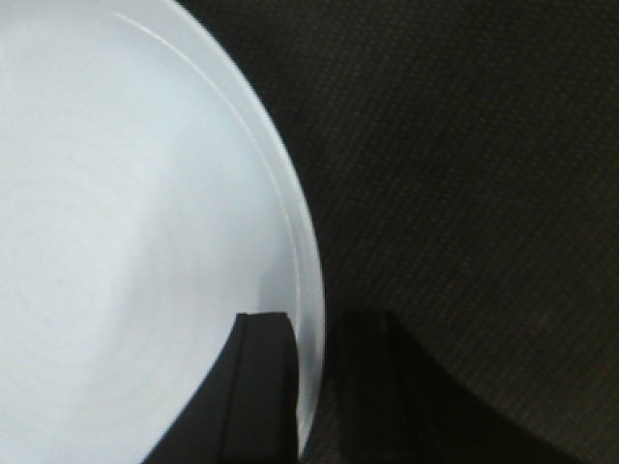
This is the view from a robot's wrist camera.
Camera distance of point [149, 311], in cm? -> roughly 14.0 cm
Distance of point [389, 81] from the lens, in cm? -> roughly 12.3 cm
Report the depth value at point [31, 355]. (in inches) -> roughly 6.0 in
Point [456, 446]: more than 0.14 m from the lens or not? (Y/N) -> N
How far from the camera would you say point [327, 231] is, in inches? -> roughly 5.1 in
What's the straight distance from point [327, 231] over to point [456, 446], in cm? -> roughly 7.3 cm
